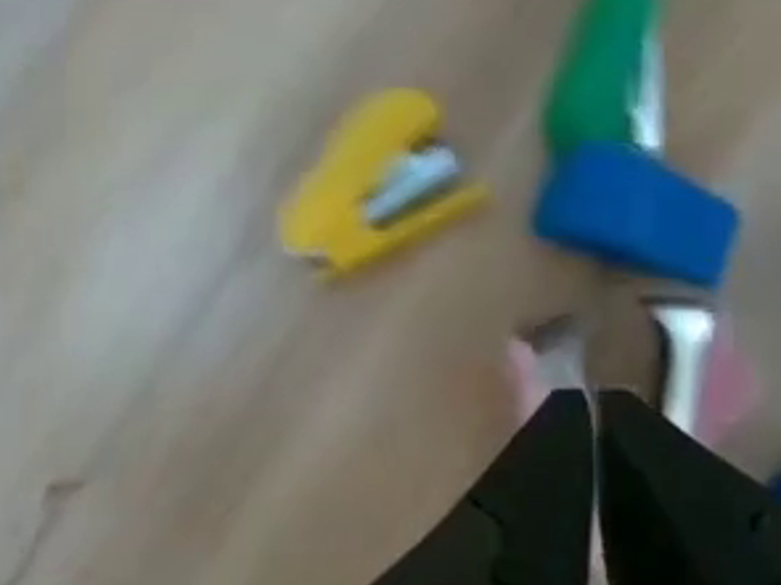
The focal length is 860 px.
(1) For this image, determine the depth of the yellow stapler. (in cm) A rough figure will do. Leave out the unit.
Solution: 16
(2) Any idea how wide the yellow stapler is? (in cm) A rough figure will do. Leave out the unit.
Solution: 3
